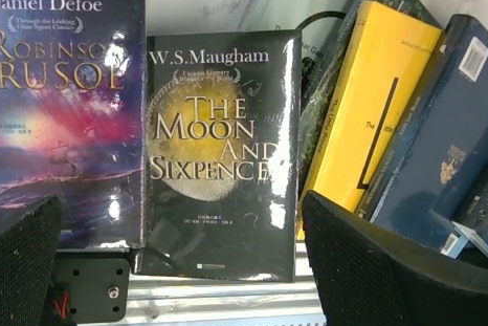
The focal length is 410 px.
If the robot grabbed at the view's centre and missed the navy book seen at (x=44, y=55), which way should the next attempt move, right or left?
left
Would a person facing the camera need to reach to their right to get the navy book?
yes
